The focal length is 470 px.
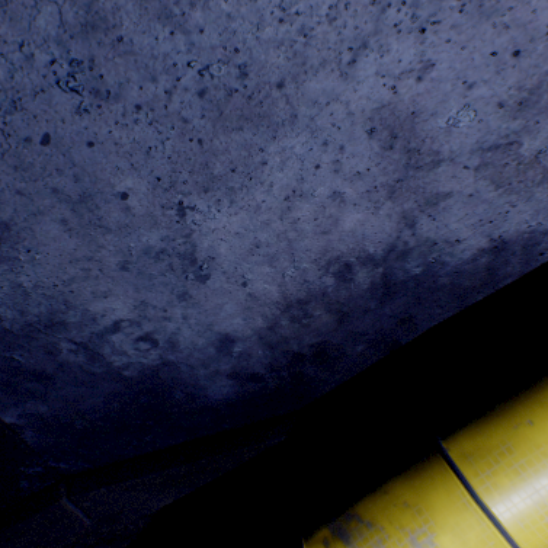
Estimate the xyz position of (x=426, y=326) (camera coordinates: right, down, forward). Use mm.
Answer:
(518, 180, 1587)

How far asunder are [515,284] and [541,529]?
27.7 inches

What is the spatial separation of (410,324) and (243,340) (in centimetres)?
57

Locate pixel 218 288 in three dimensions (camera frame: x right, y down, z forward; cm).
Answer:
(-16, 4, 137)

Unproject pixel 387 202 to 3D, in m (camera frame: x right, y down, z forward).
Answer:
(0.31, -0.19, 1.28)

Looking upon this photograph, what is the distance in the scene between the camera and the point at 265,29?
99 centimetres

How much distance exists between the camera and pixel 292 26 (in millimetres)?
991

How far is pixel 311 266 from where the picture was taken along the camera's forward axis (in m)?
1.37

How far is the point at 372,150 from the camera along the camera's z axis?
1184 millimetres

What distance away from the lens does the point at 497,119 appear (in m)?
1.16

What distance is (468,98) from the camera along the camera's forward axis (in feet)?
3.70

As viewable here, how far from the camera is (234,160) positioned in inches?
45.1

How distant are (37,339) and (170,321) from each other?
400 millimetres

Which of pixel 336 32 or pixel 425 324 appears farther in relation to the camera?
pixel 425 324

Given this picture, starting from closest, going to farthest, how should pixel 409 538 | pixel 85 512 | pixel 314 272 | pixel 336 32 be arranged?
pixel 336 32 < pixel 409 538 < pixel 314 272 < pixel 85 512

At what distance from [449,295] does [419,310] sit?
0.11m

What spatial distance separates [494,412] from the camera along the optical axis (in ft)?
3.93

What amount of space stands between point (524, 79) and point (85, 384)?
1512mm

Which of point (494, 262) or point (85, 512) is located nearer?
point (494, 262)

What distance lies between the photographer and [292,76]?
1.05 metres

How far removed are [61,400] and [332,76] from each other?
131 cm

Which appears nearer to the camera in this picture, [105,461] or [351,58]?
[351,58]

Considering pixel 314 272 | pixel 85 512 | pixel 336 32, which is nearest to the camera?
pixel 336 32
